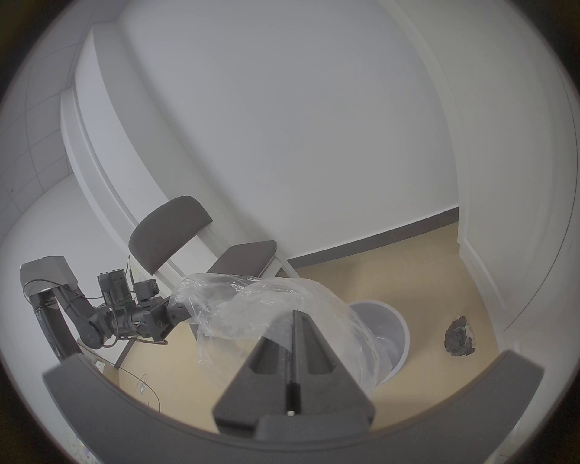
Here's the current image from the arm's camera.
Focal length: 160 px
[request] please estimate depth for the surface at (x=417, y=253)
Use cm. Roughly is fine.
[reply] 62 cm
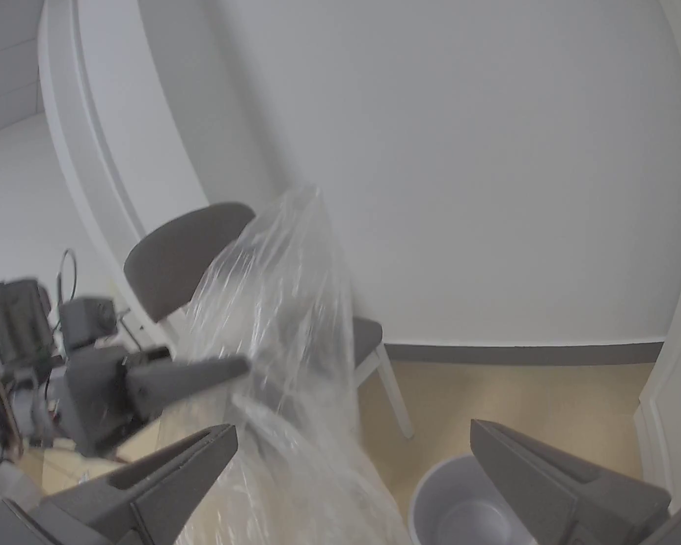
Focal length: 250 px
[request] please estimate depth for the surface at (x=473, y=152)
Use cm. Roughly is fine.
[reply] 55 cm
